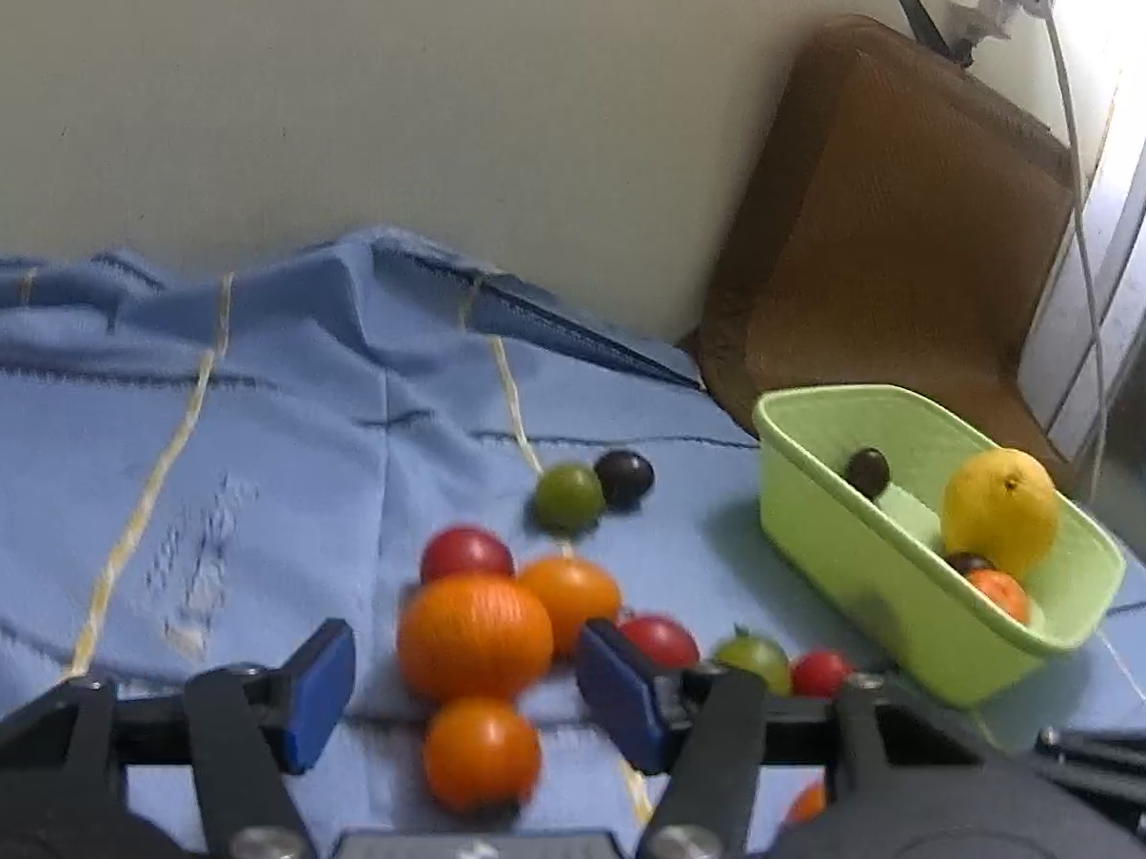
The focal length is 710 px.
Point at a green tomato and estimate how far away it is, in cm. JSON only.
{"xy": [567, 497], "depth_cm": 25.6}
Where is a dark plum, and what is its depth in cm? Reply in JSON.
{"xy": [625, 477], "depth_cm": 27.9}
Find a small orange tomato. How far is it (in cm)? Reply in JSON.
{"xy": [482, 752], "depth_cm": 15.1}
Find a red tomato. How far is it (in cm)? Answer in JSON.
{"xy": [466, 555], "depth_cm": 20.7}
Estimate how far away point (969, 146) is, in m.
0.369
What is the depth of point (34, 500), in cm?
21.5
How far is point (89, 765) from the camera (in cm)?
6.8
